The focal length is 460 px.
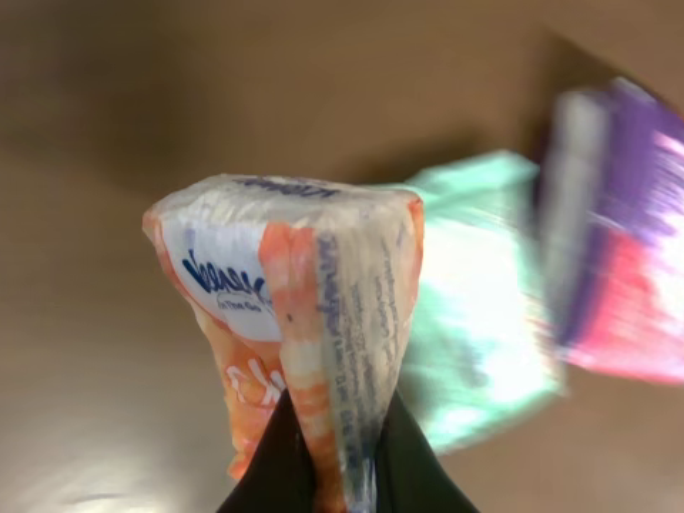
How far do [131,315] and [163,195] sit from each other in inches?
1.95

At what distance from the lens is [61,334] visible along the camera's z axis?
0.172 m

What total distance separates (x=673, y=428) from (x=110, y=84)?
0.406 m

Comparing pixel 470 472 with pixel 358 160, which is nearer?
pixel 358 160

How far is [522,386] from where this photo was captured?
22.4 cm

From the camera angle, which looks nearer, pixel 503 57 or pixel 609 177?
pixel 609 177

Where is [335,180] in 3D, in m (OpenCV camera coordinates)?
(-0.003, -0.035, 0.214)

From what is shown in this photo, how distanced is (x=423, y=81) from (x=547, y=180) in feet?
0.304

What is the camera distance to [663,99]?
305 millimetres

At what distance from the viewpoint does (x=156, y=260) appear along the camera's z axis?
184 millimetres

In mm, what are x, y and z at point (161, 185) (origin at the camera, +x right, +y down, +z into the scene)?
(-72, -28, 183)

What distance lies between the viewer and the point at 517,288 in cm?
21.9

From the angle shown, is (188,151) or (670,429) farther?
(670,429)

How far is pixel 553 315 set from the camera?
226 mm

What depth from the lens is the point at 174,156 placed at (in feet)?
0.606

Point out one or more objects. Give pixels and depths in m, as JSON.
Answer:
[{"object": "orange-and-white packet", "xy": [299, 314], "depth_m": 0.064}, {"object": "purple packet", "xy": [663, 244], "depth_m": 0.228}]

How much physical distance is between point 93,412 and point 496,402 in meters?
0.177

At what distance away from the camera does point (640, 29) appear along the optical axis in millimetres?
292
